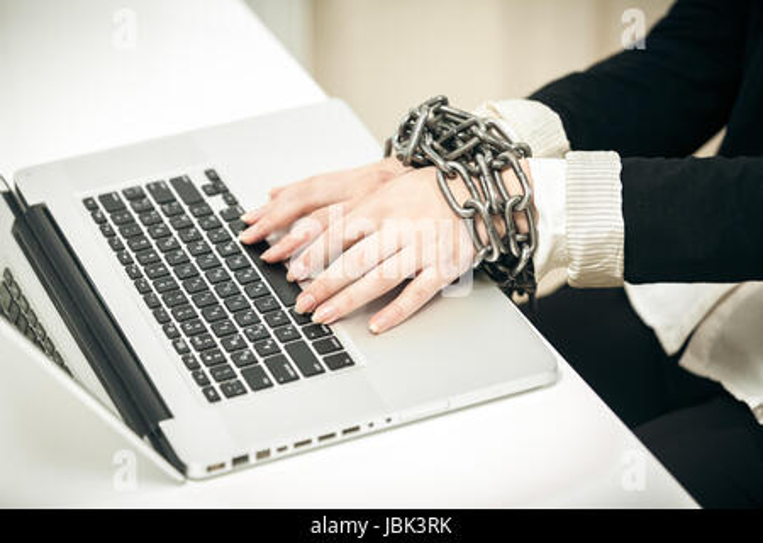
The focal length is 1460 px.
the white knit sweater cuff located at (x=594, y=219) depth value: 116.7 cm
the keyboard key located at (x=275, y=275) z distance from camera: 119.7 cm
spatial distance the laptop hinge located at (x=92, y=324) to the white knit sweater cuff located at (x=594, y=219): 40.7 cm
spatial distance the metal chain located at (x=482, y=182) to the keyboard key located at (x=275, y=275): 18.6 cm
